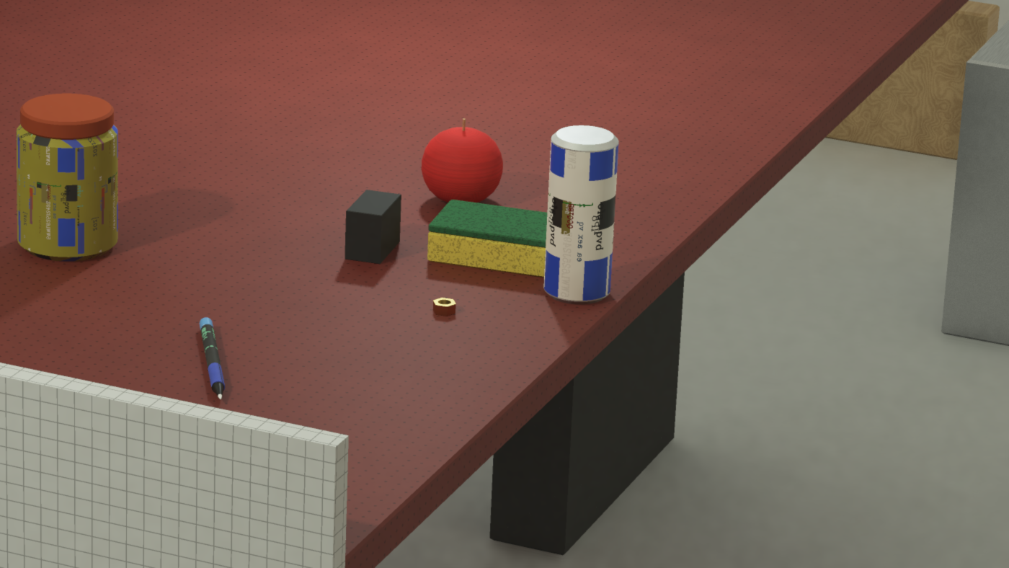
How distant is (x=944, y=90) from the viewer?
19.512 feet

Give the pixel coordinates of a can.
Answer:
(581, 214)

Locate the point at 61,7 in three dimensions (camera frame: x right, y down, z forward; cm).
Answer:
(-43.2, -27.0, 350.7)

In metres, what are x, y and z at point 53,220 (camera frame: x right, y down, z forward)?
(-0.359, -0.050, 2.861)

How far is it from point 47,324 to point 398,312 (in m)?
0.273

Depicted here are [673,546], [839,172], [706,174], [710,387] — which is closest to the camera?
[706,174]

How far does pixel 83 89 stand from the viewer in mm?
3280

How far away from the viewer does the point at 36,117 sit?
2.841 m

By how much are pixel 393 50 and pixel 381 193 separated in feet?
1.677

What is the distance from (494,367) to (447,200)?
34.0cm

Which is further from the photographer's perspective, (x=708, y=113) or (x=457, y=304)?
(x=708, y=113)

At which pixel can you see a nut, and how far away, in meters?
(444, 306), 2.801 meters

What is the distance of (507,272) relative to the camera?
289.5 centimetres

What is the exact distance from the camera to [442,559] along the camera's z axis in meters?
4.497

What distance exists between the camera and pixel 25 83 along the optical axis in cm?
328.8

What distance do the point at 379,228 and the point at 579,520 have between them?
1702 millimetres

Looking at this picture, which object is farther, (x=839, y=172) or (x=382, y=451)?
(x=839, y=172)

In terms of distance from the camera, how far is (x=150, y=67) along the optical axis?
3.346 metres

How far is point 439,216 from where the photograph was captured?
291.8cm
